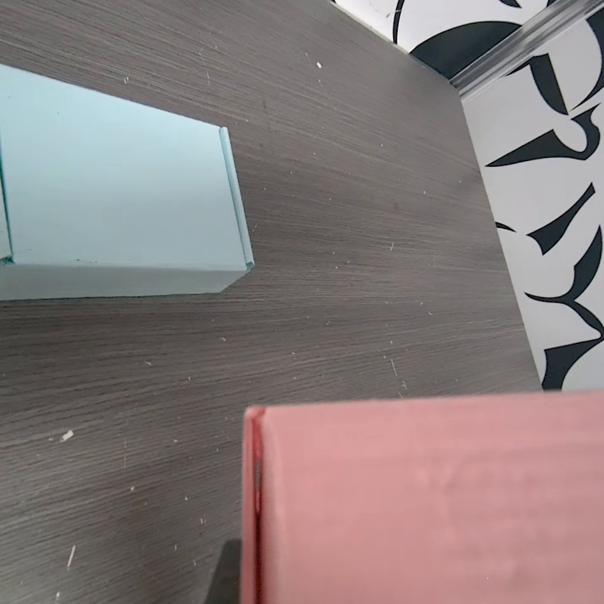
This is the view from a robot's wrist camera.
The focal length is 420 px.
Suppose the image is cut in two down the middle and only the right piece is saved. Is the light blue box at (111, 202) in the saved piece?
No.

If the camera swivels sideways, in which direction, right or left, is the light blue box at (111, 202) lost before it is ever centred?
Right.

